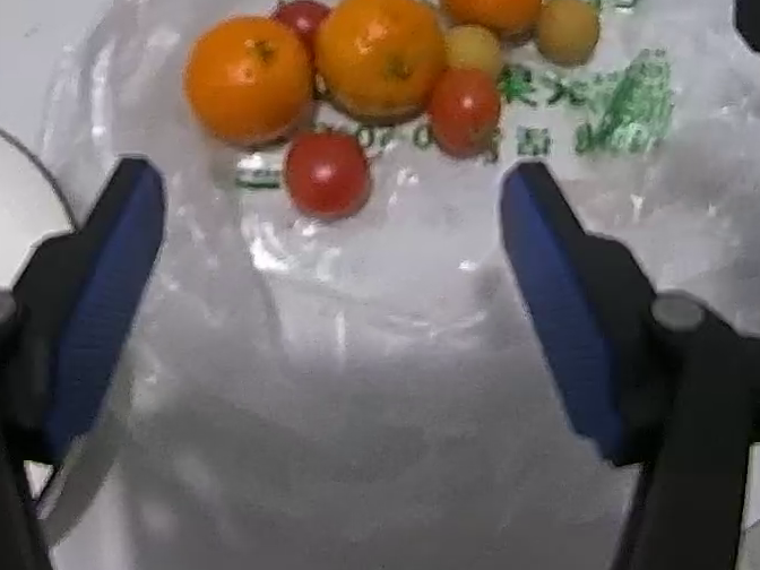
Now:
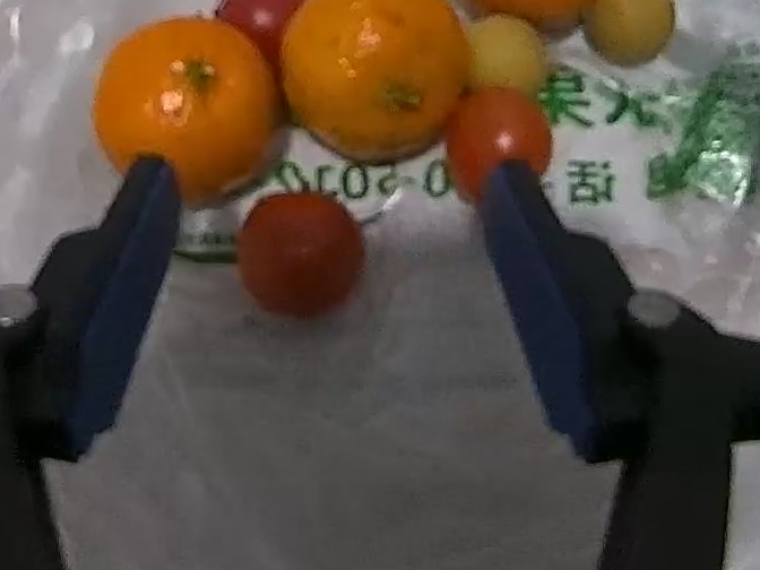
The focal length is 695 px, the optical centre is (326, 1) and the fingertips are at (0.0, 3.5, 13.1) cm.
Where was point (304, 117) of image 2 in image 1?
[330, 86]
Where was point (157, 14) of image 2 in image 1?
[232, 13]
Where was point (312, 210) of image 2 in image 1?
[334, 148]
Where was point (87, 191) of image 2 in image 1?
[180, 133]
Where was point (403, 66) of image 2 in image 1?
[399, 47]
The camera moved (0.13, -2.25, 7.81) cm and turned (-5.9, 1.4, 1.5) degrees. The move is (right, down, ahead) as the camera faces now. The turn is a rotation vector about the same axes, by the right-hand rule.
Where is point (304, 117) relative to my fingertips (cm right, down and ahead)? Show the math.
In image 1: (330, 86)
Lens distortion: small
With the camera's turn undone = (330, 86) rotated by (5.9, -1.4, -1.5) degrees = (314, 14)
Shift in y = 14 - 117 = -103 px
Pixels from centre = 14 - 1 = 13 px
Depth = (focal length * move down - pixels from centre * move ahead) / shift = (695 * (-2.25) - 13 * 7.81) / (-103) = (-1563.75 - 101.53) / (-103) = -1665.28 / (-103) = 16.2 cm
Right of the camera = (x - centre x) * depth / focal length = (304 - 326) * 16.2 / 695 = -0.5 cm
Down from the camera = (y - centre y) * depth / focal length = (117 - 1) * 16.2 / 695 = 2.7 cm
From the fingertips = (right, down, depth) - fingertips = (-0.5, 2.7, 16.2) - (0.0, 3.5, 13.1) = (-0.5, -0.8, 3.1) cm
If I closed now, would that point be between the fingertips? no
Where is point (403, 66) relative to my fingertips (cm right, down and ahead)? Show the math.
In image 1: (399, 47)
Lens distortion: small
With the camera's turn undone = (399, 47) rotated by (5.9, -1.4, -1.5) degrees = (382, -26)
Shift in y = -26 - 66 = -92 px
Pixels from centre = -26 - 1 = -27 px
Depth = (focal length * move down - pixels from centre * move ahead) / shift = (695 * (-2.25) - (-27) * 7.81) / (-92) = (-1563.75 - (-210.87)) / (-92) = -1352.88 / (-92) = 14.7 cm
Right of the camera = (x - centre x) * depth / focal length = (403 - 326) * 14.7 / 695 = 1.6 cm
Down from the camera = (y - centre y) * depth / focal length = (66 - 1) * 14.7 / 695 = 1.4 cm
From the fingertips = (right, down, depth) - fingertips = (1.6, 1.4, 14.7) - (0.0, 3.5, 13.1) = (1.6, -2.1, 1.6) cm
If I closed now, would that point be between the fingertips? no
